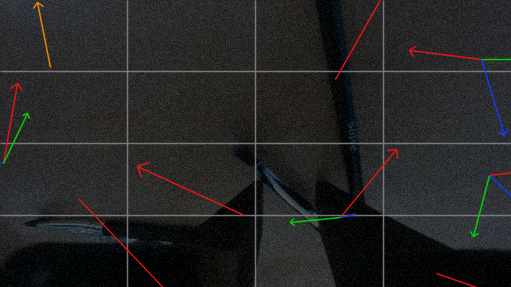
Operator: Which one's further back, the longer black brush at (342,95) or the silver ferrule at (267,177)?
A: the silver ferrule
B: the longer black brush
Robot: A
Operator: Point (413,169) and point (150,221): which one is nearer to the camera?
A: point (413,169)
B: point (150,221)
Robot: A
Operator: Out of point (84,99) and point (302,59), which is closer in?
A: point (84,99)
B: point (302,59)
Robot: B
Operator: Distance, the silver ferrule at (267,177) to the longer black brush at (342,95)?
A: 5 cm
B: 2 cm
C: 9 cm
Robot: A
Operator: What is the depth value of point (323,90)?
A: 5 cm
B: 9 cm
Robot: B
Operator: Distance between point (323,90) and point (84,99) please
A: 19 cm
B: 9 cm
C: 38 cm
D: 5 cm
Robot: B
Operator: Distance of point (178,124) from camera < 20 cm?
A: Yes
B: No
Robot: A
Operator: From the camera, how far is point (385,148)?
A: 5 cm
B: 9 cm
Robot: B
